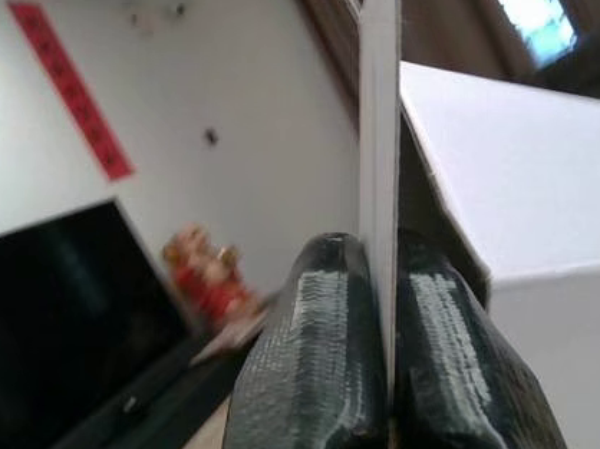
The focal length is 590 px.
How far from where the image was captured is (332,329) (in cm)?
6.5

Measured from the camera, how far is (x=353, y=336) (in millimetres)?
65

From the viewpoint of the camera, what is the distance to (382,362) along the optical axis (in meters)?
0.07

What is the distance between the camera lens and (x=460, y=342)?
63 mm

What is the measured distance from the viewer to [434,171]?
104mm

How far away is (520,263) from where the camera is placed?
9.5cm

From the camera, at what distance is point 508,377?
61 mm

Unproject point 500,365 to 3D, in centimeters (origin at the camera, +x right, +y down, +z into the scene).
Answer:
(2.1, 1.5, 6.2)

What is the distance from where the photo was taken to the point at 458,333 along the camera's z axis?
6.4 cm

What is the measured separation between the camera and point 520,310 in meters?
0.10
